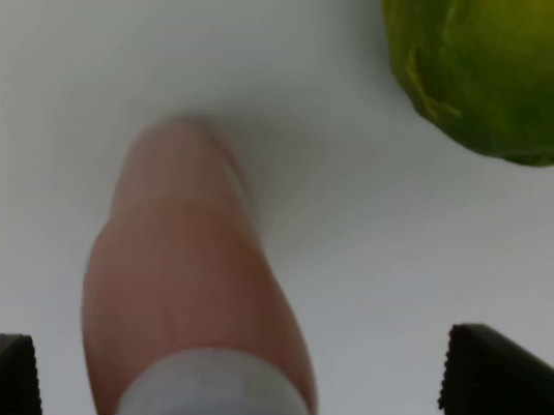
From the wrist camera, does the round green fruit at pixel x=475, y=45 show up left or right of the gripper?
right
how far ahead of the gripper tips is the round green fruit at pixel x=475, y=45 along its axis
In centimetres, please.
about 1.8cm
From the end effector's own viewpoint, up or down to point at the round green fruit at pixel x=475, y=45?
up
